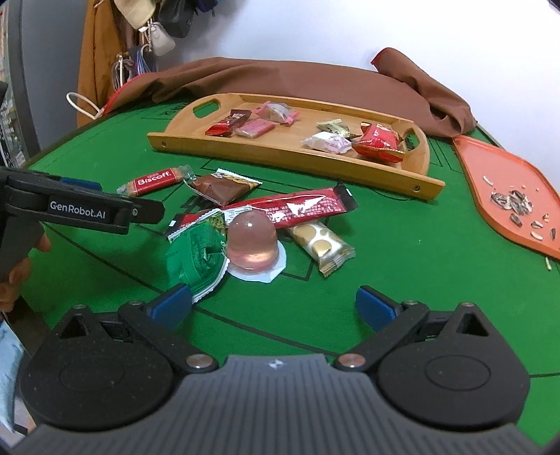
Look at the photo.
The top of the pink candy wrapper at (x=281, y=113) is 0.04 m above the table.
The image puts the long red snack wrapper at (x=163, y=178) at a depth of 0.26 m.
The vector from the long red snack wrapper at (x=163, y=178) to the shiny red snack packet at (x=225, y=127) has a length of 0.12 m.
